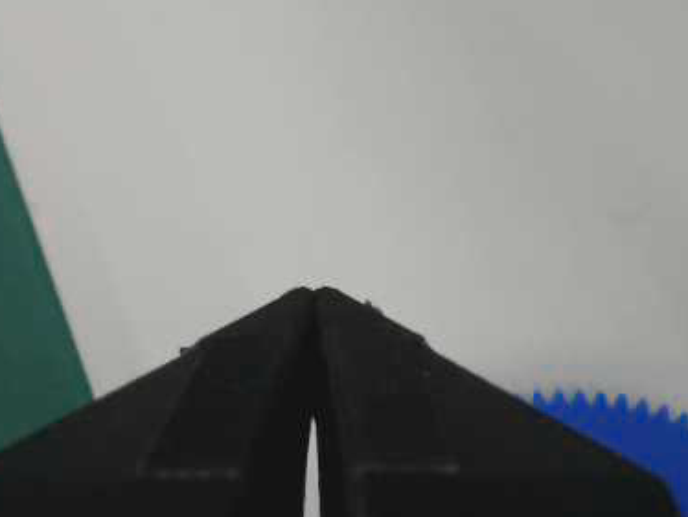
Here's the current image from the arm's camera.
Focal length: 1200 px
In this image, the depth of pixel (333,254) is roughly 31 cm.
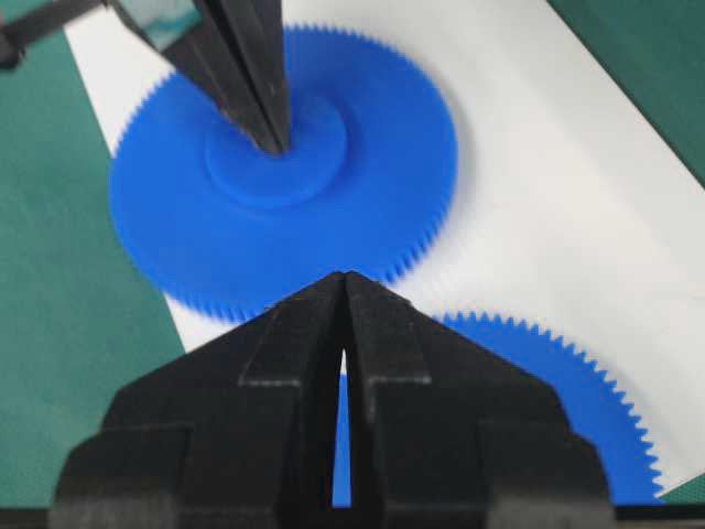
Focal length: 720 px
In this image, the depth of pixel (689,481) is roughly 25 cm.
